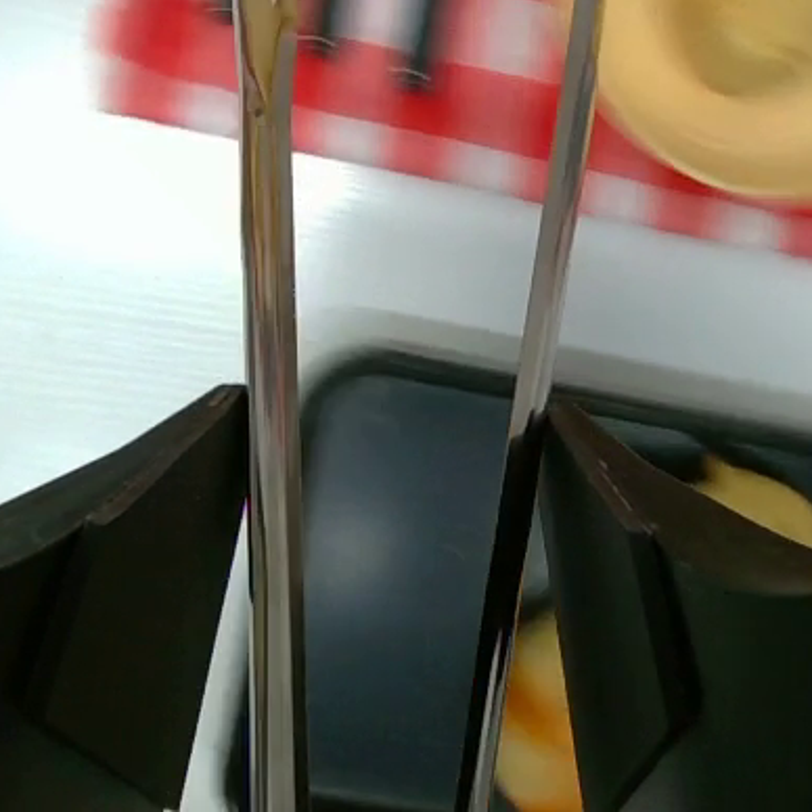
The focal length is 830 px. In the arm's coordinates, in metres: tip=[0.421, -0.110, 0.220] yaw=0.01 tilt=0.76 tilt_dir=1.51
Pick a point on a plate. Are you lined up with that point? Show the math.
Plate: pixel (800, 153)
Spot straight below the gripper: (382, 299)
Gap right in the image ≈ 0.169 m
Gap up in the image ≈ 0.060 m
Image right, in the arm's axes = (cos(yaw), sin(yaw)) = (cos(0.01), sin(0.01)) = (1.000, 0.010)
Image up, in the arm's axes = (-sin(yaw), cos(yaw)) = (-0.010, 1.000)
Move = gap right × image right + gap up × image up = 0.169 × (1.000, 0.010) + 0.060 × (-0.010, 1.000) = (0.168, 0.062) m
New position = tip + move = (0.421, -0.110) + (0.168, 0.062) = (0.589, -0.048) m
Length of the move = √(0.168² + 0.062²) = 0.179 m
Lined up (within 0.02 m)? 0.179 ≥ 0.02, so no
